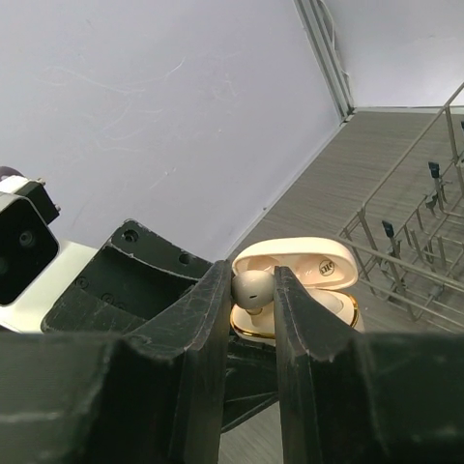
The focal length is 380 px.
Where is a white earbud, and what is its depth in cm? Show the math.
Location: (254, 286)
Edges: (252, 271), (252, 312)
Size in the image = 312 - 271 = 41 px
True size ~ 1.6 cm
Distance = focal length * true size / size in the image = 380 * 1.6 / 41 = 14.8 cm
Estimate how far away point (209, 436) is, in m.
0.076
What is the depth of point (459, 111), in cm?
68.3
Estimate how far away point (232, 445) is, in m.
0.460
